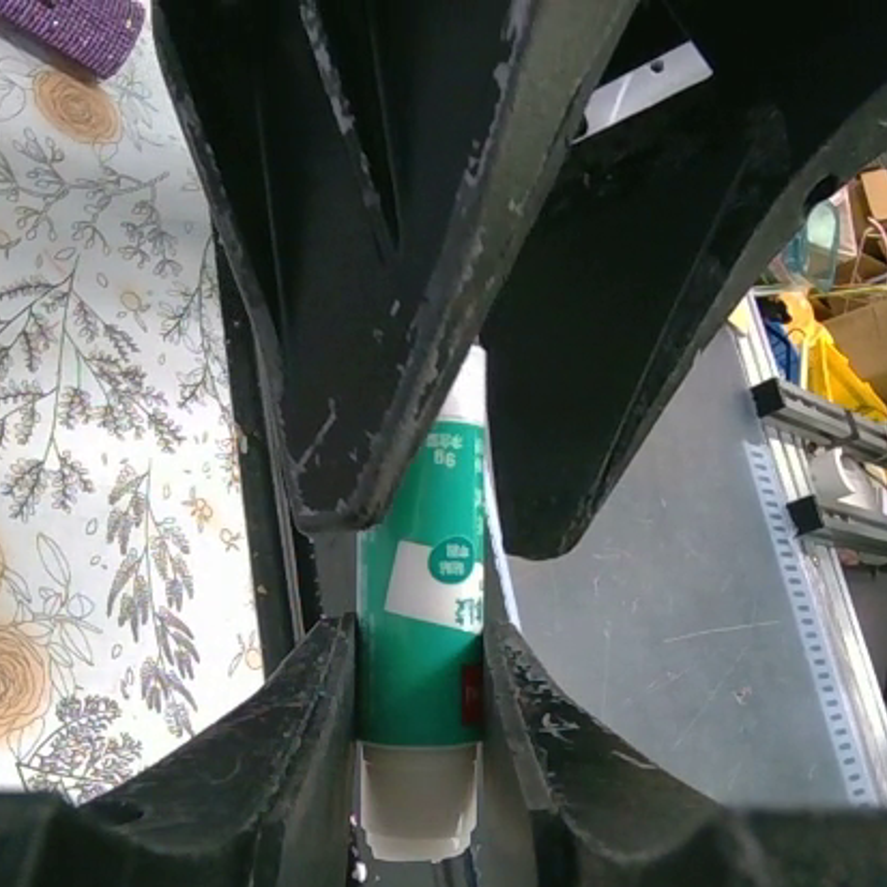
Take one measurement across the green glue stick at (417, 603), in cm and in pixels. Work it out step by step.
Actual size ≈ 1.8 cm
Edge pixels: (358, 603), (481, 605)
Size in pixels = √((481 − 358)² + (605 − 603)²) = 123 px
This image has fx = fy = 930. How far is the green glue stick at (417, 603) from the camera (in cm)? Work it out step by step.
Distance from the camera = focal length × actual size ÷ size in pixels = 930 × 1.8 ÷ 123 = 13.6 cm
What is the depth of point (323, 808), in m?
0.10
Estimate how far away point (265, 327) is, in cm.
12.6
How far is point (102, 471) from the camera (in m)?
0.35
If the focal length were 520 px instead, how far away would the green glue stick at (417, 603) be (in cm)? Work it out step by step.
Distance from the camera = focal length × actual size ÷ size in pixels = 520 × 1.8 ÷ 123 = 7.6 cm
